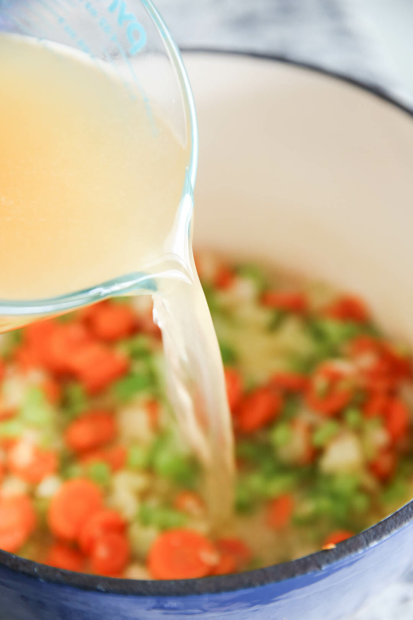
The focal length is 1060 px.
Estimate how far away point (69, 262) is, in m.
0.30
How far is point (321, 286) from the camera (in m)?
0.45
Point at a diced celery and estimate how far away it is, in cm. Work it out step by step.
Location: (173, 463)
Endpoints: (153, 444), (194, 483)
Size in the image = √((194 - 153)² + (483 - 444)²) = 57 px
True size ≈ 2.1 cm
Depth = focal length × true size / size in the image = 1060 × 2.1 / 57 = 39.1 cm
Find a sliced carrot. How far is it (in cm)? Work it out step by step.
Location: (181, 555)
Endpoints: (148, 557), (218, 553)
Size in the image = √((218 - 148)² + (557 - 553)²) = 70 px
True size ≈ 2.3 cm
Depth = focal length × true size / size in the image = 1060 × 2.3 / 70 = 34.8 cm
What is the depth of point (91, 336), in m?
0.44
